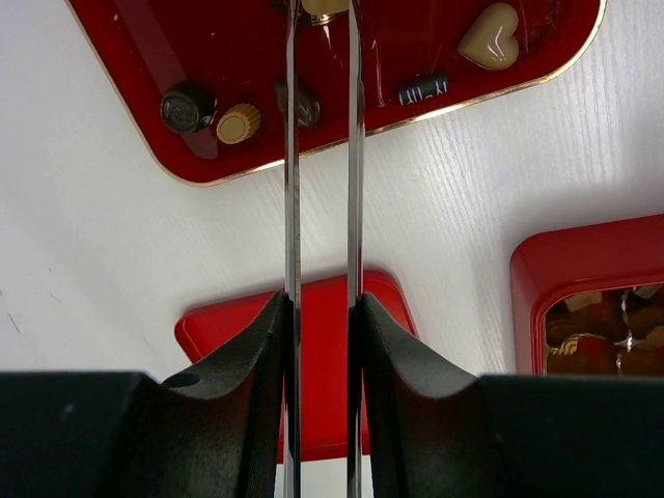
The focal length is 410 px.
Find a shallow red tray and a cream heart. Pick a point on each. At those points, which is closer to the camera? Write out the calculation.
Shallow red tray: at (153, 44), depth: about 22.4 cm
Cream heart: at (490, 46), depth: about 19.2 cm
Comparison: 19.2 < 22.4
Closer: cream heart
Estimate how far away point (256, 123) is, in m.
0.230
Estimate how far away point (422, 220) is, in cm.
25.6
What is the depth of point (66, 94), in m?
0.247
